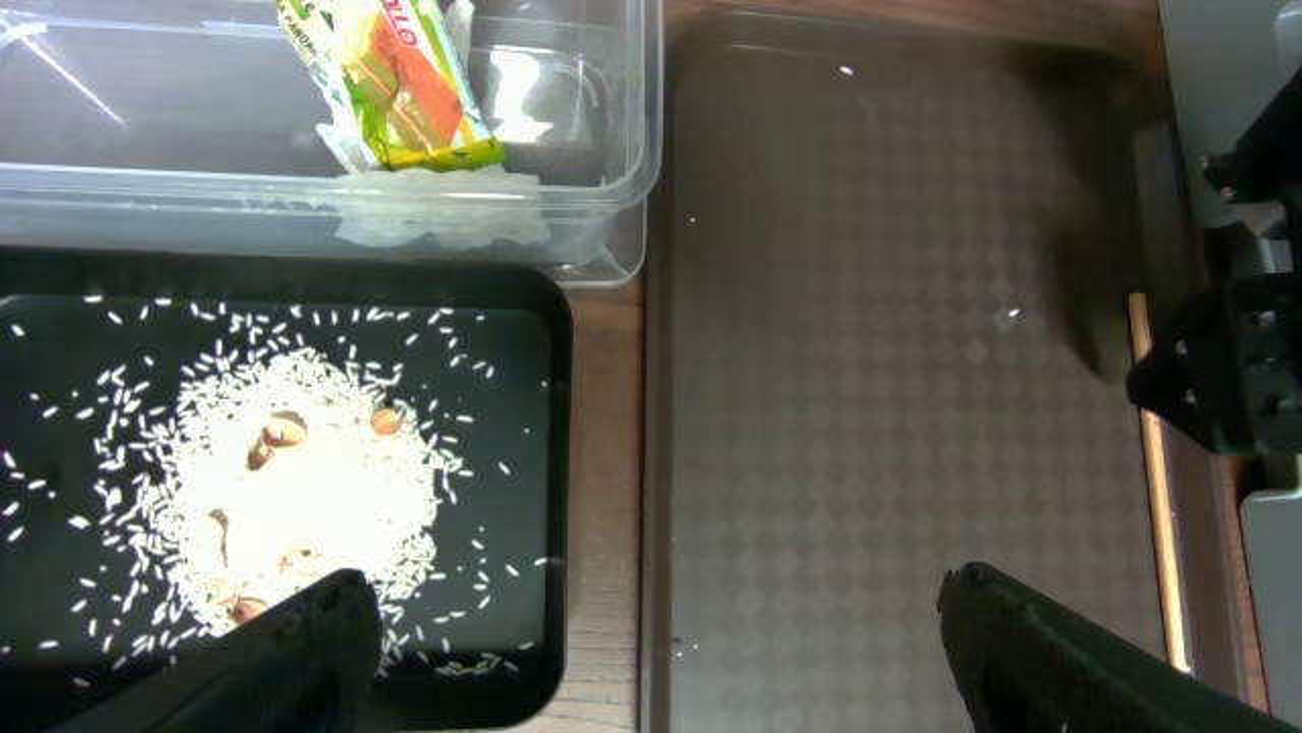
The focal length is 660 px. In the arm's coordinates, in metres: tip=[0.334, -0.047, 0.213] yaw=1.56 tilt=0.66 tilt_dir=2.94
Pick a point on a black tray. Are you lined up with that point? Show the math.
Black tray: at (74, 343)
Spot straight below the gripper: (583, 527)
Gap right in the picture: about -0.230 m
Gap up in the picture: about 0.079 m
Picture right, in the arm's axes = (cos(yaw), sin(yaw)) = (cos(1.56), sin(1.56)) = (0.011, 1.000)
Picture up, in the arm's axes = (-sin(yaw), cos(yaw)) = (-1.000, 0.011)
Move = gap right * picture right + gap up * picture up = -0.230 * (0.011, 1.000) + 0.079 * (-1.000, 0.011) = (-0.082, -0.229) m
New position = tip + move = (0.334, -0.047) + (-0.082, -0.229) = (0.252, -0.276) m
Distance to move = sqrt((-0.082)^2 + (-0.229)^2) = 0.243 m
Lined up (within 0.02 m)? 0.243 >= 0.02, so no
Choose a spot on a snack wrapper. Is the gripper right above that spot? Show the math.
Snack wrapper: at (373, 43)
Spot straight below the gripper: (583, 527)
Gap right in the picture: about -0.090 m
Gap up in the picture: about 0.182 m
Picture right, in the arm's axes = (cos(yaw), sin(yaw)) = (cos(1.56), sin(1.56)) = (0.011, 1.000)
Picture up, in the arm's axes = (-sin(yaw), cos(yaw)) = (-1.000, 0.011)
Move = gap right * picture right + gap up * picture up = -0.090 * (0.011, 1.000) + 0.182 * (-1.000, 0.011) = (-0.183, -0.088) m
New position = tip + move = (0.334, -0.047) + (-0.183, -0.088) = (0.151, -0.135) m
Distance to move = sqrt((-0.183)^2 + (-0.088)^2) = 0.203 m
Lined up (within 0.02 m)? 0.203 >= 0.02, so no
